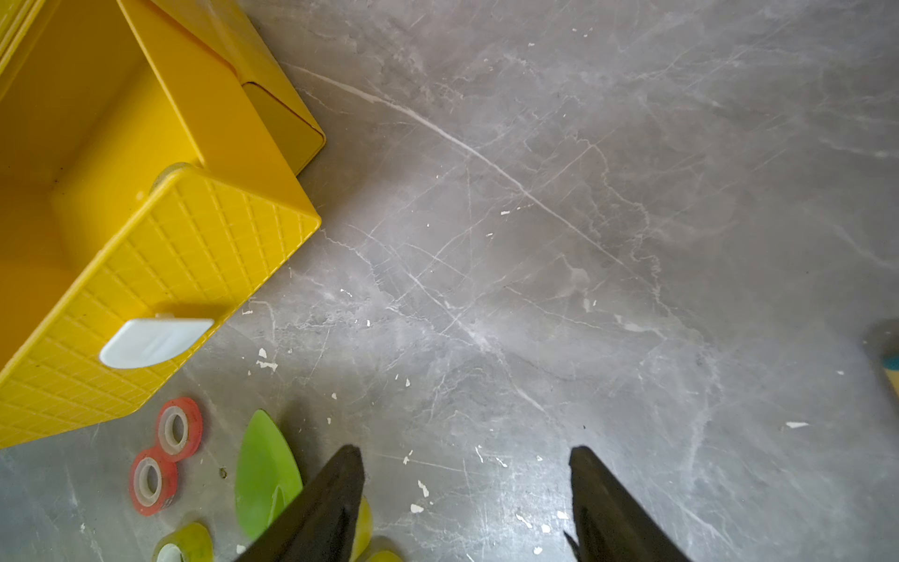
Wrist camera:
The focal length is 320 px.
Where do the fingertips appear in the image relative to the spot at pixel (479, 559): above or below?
above
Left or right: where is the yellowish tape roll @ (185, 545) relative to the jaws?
left
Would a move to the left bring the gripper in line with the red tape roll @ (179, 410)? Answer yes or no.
yes
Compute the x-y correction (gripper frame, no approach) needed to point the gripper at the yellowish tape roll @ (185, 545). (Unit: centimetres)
22.8 to the left / 21.1 down
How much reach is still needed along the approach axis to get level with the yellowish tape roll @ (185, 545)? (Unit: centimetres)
7.9
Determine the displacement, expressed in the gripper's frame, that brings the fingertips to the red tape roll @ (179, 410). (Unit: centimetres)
25.9 to the left / 14.1 down / 14.6 forward
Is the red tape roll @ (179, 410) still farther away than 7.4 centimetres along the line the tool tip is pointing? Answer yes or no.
yes
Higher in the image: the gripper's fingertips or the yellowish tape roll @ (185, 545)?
the gripper's fingertips
